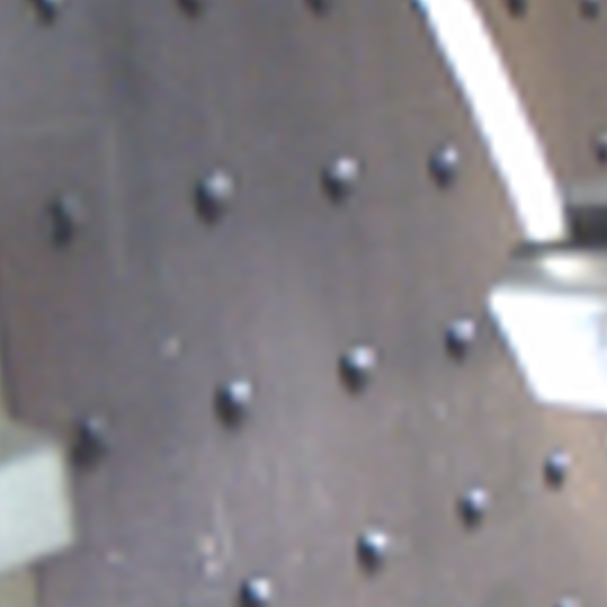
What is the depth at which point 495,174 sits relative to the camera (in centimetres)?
17.7

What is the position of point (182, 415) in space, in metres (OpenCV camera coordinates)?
(-0.018, 0.012, 0.141)

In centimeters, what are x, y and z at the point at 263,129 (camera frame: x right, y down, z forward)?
(-0.6, -2.1, 14.9)

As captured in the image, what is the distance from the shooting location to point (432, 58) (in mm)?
169

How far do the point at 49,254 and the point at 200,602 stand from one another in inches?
1.80

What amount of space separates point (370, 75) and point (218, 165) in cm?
3.3

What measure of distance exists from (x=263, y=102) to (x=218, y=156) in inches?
0.42

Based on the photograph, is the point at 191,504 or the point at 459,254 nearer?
the point at 191,504

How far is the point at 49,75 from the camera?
129 mm

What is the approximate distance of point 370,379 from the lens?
160mm

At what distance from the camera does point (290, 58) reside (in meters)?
0.152

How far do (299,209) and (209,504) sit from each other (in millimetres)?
38

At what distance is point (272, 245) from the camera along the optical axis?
0.150 meters

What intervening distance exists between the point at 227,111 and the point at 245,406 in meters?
0.034

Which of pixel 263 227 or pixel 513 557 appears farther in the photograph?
pixel 513 557

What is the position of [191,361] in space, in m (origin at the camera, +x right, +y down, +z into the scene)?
(-0.017, 0.007, 0.142)

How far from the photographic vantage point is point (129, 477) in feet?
0.445

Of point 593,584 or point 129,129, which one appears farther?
point 593,584

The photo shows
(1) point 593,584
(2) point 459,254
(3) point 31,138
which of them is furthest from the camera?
(1) point 593,584

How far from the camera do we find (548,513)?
7.30 inches

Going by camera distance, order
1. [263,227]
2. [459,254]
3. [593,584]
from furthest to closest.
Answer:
[593,584], [459,254], [263,227]

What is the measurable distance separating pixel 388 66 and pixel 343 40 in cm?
1.0

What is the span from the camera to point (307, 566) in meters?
0.153
